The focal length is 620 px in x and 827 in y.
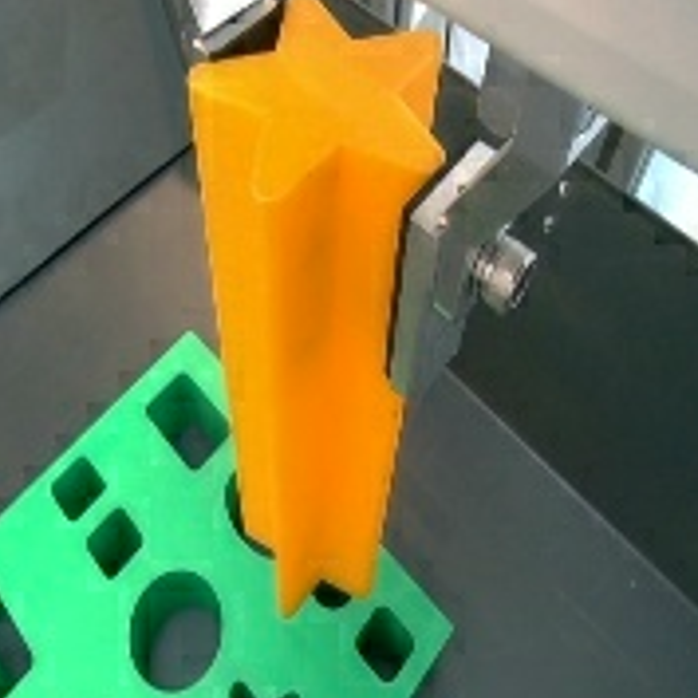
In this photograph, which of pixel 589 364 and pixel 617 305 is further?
pixel 589 364

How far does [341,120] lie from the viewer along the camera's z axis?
0.12 metres

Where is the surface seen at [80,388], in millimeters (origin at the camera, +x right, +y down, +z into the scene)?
(-206, 23, 456)

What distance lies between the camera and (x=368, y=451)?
16.8cm

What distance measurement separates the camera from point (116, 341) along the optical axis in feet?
1.57

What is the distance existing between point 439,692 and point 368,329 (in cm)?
29.0

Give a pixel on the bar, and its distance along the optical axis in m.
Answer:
[297, 356], 0.141 m

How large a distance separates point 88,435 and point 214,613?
0.389ft

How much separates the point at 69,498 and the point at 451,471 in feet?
0.86

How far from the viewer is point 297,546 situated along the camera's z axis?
7.46 inches

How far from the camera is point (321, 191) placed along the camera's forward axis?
0.390 feet

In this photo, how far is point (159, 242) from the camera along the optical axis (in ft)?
1.74

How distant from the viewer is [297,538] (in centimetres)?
18.7

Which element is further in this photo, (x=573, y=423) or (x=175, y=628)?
(x=573, y=423)

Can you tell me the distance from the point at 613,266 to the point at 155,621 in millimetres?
311

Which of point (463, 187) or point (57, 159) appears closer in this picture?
point (463, 187)

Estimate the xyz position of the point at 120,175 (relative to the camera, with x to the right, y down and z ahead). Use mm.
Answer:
(-206, -117, 546)

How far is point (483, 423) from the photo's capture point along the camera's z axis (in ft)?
1.53

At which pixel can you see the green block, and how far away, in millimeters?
(80, 628), 326 millimeters
